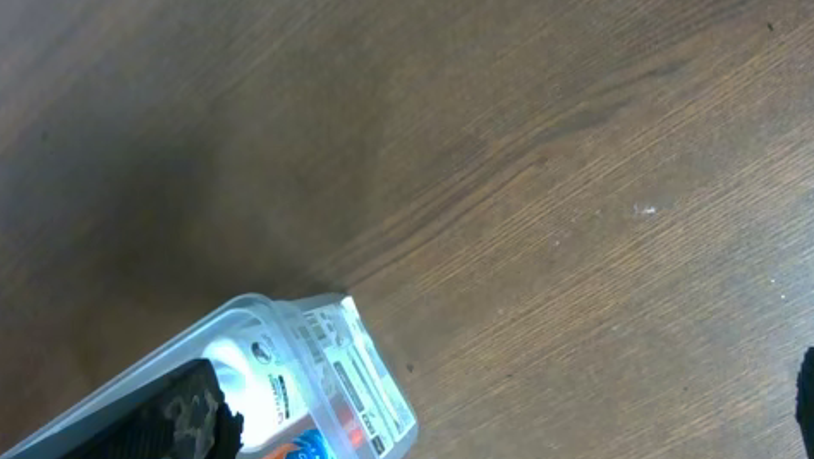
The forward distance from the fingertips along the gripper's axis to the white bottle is 146 mm.
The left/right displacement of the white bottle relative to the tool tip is 120 mm left.
